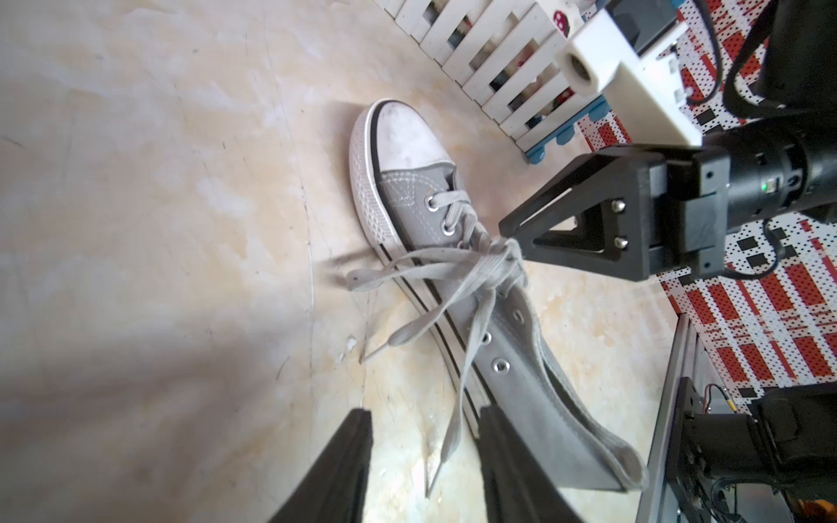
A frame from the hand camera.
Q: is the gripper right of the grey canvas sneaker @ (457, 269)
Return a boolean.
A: False
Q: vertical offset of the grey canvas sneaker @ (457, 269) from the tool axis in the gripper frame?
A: Up: 13 millimeters.
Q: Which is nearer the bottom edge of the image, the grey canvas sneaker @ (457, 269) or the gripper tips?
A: The gripper tips.
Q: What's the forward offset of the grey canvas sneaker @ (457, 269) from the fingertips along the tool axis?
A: 73 millimeters.
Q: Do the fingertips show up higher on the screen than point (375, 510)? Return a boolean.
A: True.
